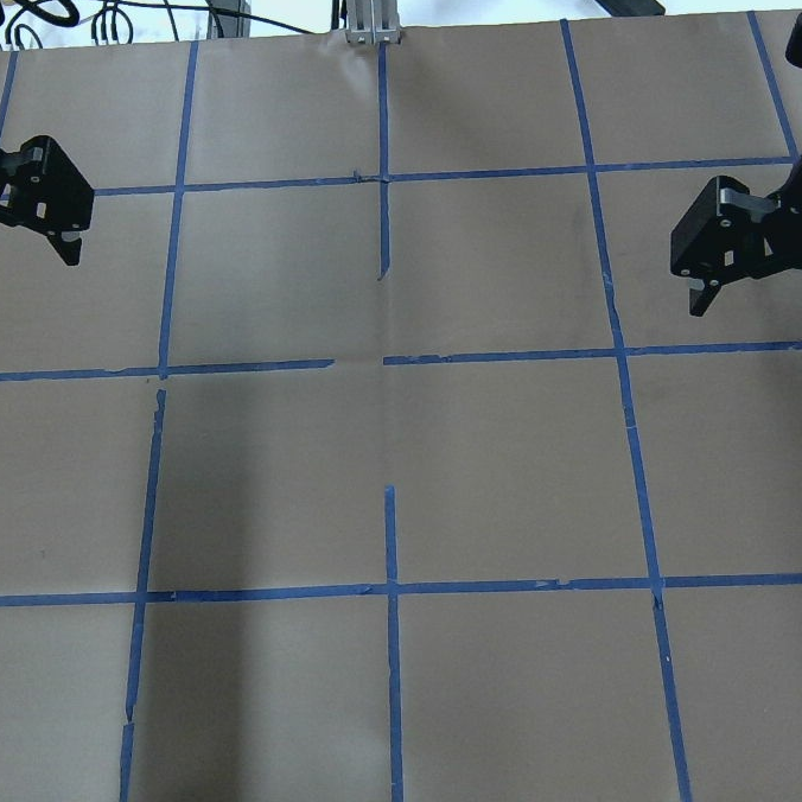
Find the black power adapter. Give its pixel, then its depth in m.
(229, 14), 1.186 m
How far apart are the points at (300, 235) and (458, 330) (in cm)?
21.7
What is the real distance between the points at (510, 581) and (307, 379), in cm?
29.1
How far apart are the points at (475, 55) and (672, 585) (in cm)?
67.6
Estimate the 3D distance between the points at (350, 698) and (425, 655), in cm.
7.7
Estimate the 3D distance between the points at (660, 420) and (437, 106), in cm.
47.4
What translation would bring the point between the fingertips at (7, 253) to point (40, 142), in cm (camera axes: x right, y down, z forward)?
5.8, -4.9, -9.1
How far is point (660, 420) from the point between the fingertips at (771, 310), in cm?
33.8
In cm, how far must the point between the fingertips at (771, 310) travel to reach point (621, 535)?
34.4
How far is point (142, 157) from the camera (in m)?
1.018
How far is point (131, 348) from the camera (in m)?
0.906
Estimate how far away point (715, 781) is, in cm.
70.6
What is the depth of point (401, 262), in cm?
93.7
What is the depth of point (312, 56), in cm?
106.6
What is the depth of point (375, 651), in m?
0.764
